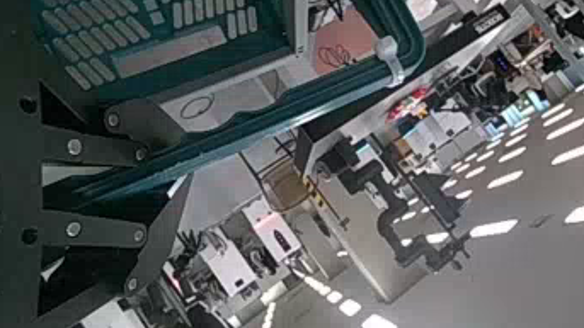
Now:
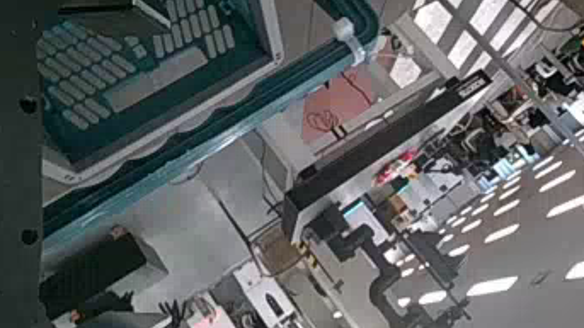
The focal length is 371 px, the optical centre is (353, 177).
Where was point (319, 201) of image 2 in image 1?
[332, 133]
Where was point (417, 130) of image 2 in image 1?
[431, 66]
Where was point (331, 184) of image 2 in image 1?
[345, 116]
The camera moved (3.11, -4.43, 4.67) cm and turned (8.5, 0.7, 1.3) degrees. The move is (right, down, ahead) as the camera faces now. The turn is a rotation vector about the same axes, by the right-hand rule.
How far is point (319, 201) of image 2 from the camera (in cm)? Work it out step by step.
In image 1: (332, 133)
Lens distortion: small
Without the rotation = (332, 133) rotated by (-8.5, -0.7, -1.3) degrees = (327, 189)
Shift in y = 189 − 201 = -12 px
Pixels from centre = 189 − 177 = 12 px
Depth = (focal length × move down − pixels from centre × move ahead) / shift = (371 × (-4.43) − 12 × 4.67) / (-12) = (-1643.53 − 56.04) / (-12) = -1699.57 / (-12) = 141.6 cm
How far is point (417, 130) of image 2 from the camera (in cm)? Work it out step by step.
In image 1: (431, 66)
Lens distortion: small
Without the rotation = (431, 66) rotated by (-8.5, -0.7, -1.3) degrees = (422, 122)
Shift in y = 122 − 130 = -8 px, too small to triangulate
Depth ≈ 169.3 cm
